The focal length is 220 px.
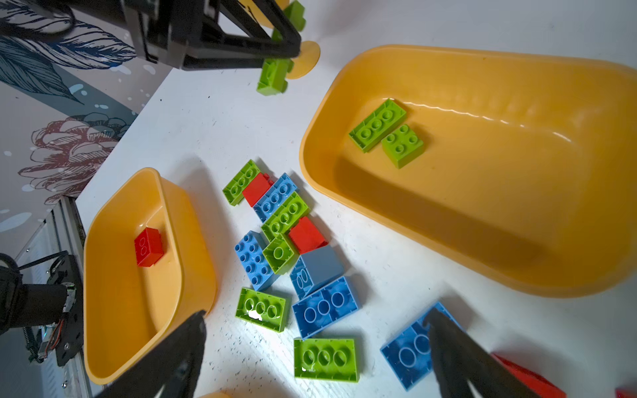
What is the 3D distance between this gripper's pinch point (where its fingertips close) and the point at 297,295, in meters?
0.17

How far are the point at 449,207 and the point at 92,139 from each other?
2.646ft

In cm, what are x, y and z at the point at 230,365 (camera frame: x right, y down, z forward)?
(-10.2, 18.6, 26.1)

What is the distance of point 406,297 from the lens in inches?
8.44

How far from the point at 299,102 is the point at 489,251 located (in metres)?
0.30

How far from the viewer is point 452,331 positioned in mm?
78

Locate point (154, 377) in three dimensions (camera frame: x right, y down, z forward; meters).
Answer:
(-0.048, 0.050, 0.066)

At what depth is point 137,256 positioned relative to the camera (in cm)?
34.8

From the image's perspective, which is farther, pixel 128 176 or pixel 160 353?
pixel 128 176

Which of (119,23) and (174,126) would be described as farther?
(174,126)

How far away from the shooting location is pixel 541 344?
17.0 centimetres

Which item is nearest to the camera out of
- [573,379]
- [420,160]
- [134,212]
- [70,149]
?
[573,379]

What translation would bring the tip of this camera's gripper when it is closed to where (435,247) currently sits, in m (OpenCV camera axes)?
(0.085, -0.016, 0.065)

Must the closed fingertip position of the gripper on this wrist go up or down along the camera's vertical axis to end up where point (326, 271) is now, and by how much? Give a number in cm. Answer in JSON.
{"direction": "down", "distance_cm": 2.1}

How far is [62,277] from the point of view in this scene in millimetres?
438

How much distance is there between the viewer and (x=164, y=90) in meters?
0.55

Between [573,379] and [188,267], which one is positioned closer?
[573,379]

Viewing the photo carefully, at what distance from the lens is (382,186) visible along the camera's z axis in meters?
0.25

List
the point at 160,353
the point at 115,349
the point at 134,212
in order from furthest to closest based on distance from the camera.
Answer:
the point at 134,212
the point at 115,349
the point at 160,353

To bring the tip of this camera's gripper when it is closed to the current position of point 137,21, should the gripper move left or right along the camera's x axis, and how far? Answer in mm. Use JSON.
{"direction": "left", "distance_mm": 87}

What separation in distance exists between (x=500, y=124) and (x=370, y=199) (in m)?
0.14

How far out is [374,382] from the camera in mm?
203

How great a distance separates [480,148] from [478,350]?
0.697ft

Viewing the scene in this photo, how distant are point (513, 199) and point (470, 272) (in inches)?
2.87

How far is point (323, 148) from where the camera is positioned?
0.868 ft

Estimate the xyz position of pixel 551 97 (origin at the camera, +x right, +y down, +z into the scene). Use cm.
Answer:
(19.3, -7.6, 18.5)

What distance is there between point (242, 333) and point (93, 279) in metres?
0.23
